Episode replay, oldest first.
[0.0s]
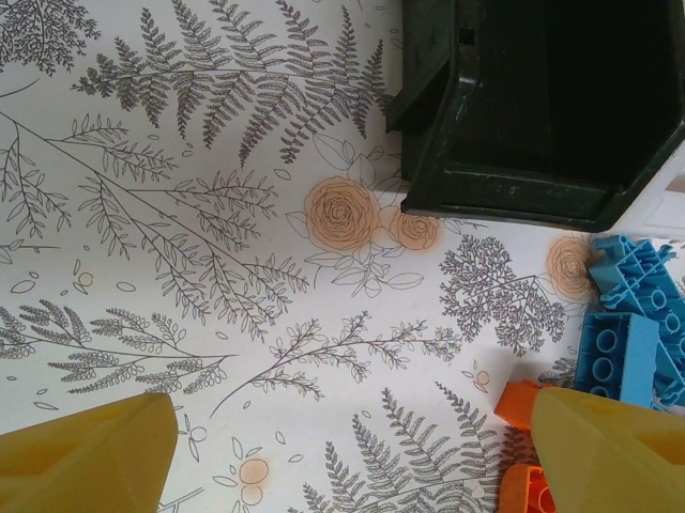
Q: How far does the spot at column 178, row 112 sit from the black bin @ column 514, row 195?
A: 16.9 centimeters
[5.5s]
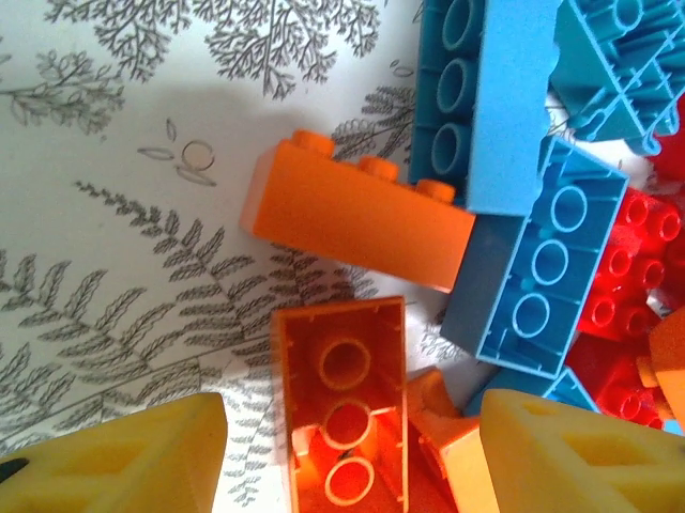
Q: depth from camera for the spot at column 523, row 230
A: 11.0 centimeters
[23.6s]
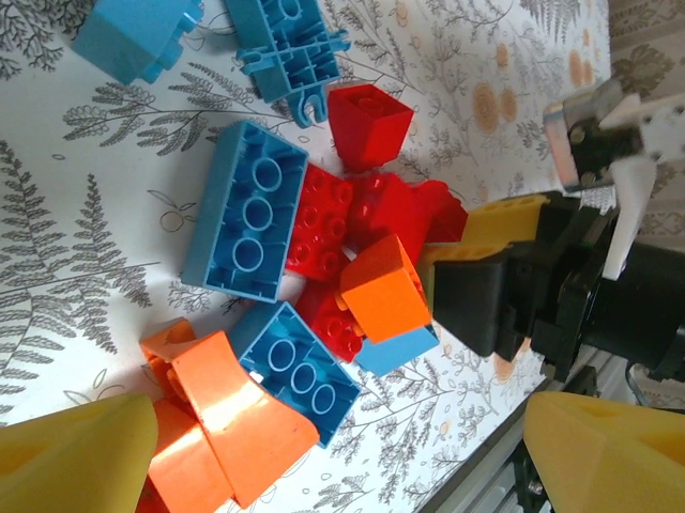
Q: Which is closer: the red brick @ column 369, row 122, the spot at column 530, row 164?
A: the red brick @ column 369, row 122
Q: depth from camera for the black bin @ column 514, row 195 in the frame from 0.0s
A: 20.2 centimeters
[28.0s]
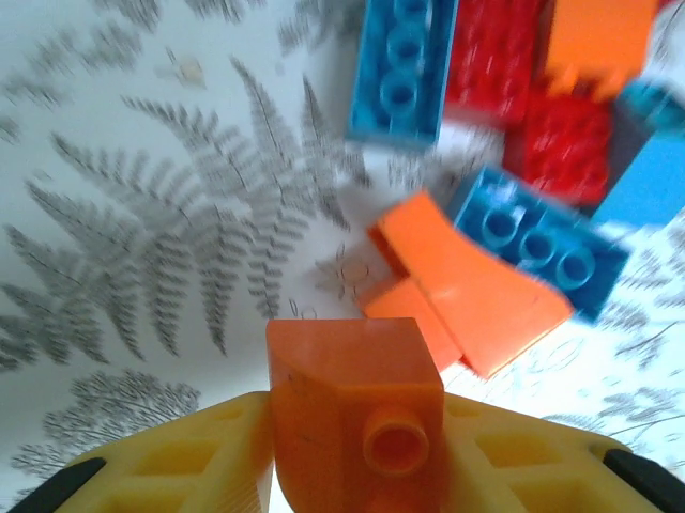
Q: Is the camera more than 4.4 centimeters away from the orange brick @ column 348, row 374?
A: yes
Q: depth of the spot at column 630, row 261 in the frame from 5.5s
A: 12.6 centimeters
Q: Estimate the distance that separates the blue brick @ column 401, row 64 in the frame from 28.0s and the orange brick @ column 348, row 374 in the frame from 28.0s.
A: 11.6 centimeters
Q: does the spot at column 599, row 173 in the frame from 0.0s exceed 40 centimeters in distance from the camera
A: no
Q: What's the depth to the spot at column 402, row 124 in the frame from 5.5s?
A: 12.1 centimeters
